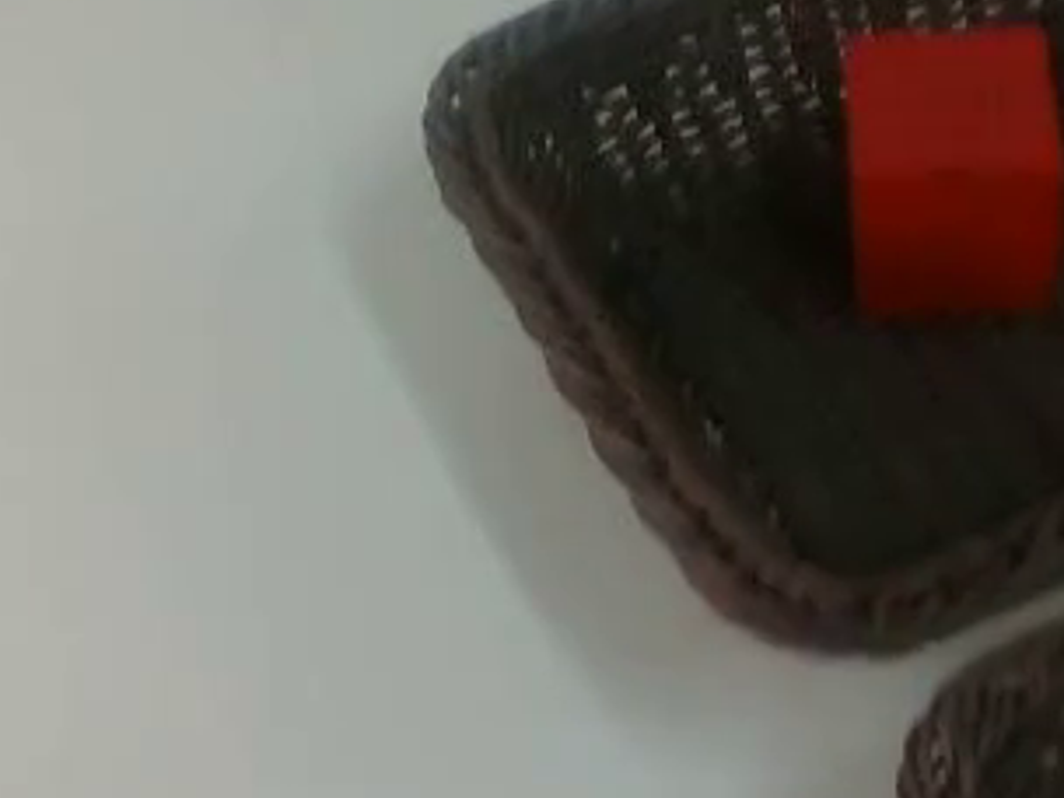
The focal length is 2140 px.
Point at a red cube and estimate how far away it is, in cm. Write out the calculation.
Position in the image: (946, 110)
Opposite edges: (948, 32), (963, 308)
Size in pixels = sqrt((963 - 948)^2 + (308 - 32)^2) = 276 px
Actual size ≈ 6.6 cm
Depth = focal length * actual size / size in pixels = 2140 * 6.6 / 276 = 51.2 cm
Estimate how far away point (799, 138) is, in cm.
55.9
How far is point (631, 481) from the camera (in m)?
0.444
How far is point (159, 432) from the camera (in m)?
0.532
